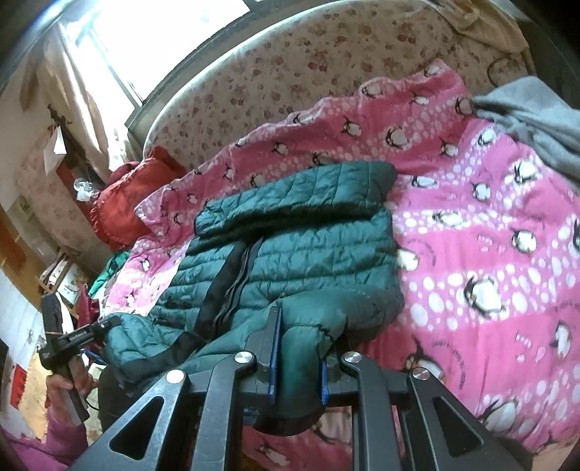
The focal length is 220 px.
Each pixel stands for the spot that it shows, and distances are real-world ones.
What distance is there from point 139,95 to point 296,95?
1252mm

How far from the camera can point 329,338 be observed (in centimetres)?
9.2

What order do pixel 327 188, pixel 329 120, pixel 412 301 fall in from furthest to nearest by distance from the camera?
1. pixel 329 120
2. pixel 327 188
3. pixel 412 301

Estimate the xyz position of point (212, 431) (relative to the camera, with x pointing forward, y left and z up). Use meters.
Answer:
(0.043, 0.021, -0.046)

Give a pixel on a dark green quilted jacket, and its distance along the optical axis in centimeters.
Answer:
(290,247), 32.7 centimeters

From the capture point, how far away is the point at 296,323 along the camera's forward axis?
100 millimetres

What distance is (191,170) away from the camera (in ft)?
2.38

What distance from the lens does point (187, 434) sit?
0.167 feet

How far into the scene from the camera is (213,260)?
1.328 feet

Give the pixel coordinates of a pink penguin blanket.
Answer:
[489,253]

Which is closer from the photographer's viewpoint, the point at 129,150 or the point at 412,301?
the point at 412,301

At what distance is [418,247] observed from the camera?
9.97 inches

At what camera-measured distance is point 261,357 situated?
0.259 ft

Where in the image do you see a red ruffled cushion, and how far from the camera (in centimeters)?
(127, 203), 66.8 centimeters

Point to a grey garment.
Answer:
[536, 119]

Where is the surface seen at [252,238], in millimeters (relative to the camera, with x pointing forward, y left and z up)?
(392, 70, 32)

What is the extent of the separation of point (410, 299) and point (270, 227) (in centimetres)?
26.0

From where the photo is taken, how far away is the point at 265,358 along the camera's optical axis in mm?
78

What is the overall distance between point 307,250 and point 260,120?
455 mm

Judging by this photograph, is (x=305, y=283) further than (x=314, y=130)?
No

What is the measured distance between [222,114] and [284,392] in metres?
0.73
